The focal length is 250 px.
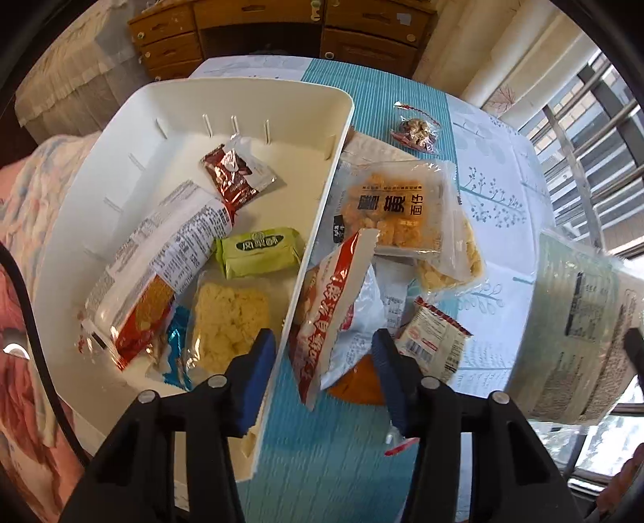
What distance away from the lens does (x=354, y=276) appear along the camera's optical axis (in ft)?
0.383

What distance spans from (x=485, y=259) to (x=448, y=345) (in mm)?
125

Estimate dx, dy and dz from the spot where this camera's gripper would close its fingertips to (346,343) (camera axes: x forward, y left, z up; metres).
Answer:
(0.006, -0.015, -0.005)

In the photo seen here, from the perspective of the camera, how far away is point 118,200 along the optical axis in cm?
20.6

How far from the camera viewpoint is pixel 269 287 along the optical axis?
0.196 m

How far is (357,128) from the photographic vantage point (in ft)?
0.862

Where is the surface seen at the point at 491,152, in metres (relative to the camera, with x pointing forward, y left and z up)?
(0.280, -0.263, 0.186)

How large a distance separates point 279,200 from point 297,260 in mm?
76

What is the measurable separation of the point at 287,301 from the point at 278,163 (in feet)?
0.477

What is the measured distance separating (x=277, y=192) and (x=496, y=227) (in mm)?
265

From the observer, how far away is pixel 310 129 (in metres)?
0.216

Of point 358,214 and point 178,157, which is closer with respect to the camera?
point 358,214

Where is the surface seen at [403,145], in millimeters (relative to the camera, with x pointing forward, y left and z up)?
(259, -100, 154)

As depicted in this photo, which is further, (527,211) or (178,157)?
(527,211)

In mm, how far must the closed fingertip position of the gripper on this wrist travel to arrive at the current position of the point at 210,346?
89

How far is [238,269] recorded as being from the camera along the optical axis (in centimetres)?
17.9

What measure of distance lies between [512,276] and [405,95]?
29.8 centimetres

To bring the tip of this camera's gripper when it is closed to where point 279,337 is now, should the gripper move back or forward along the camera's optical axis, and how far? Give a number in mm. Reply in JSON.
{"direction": "forward", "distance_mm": 54}

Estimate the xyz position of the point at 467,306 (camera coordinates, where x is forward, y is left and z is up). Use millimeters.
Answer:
(226, -155, -35)

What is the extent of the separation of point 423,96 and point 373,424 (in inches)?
17.50

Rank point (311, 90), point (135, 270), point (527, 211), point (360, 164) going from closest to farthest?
point (135, 270) < point (311, 90) < point (360, 164) < point (527, 211)

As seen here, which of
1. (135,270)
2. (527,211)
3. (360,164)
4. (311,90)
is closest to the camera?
(135,270)

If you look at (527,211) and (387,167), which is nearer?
(387,167)

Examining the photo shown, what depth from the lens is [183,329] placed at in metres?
0.178

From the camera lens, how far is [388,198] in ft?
0.606

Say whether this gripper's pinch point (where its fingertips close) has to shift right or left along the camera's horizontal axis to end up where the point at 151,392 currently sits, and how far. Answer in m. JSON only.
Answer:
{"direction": "left", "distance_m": 0.059}

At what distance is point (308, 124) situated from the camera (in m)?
0.210
